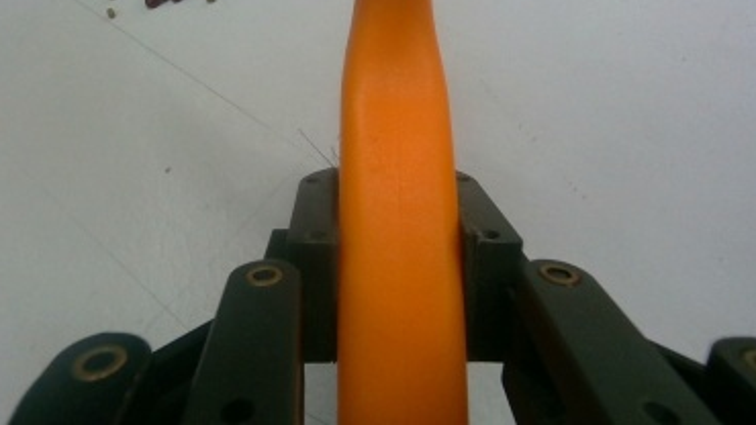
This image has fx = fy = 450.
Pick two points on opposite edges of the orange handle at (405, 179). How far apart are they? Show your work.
Physical size ≈ 2.2 cm
Edges: (341, 181), (455, 178)
Apparent size = sqrt((455 - 341)^2 + (181 - 178)^2) = 114 px
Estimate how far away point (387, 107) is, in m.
0.091
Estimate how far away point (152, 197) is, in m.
0.210
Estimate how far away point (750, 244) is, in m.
0.183
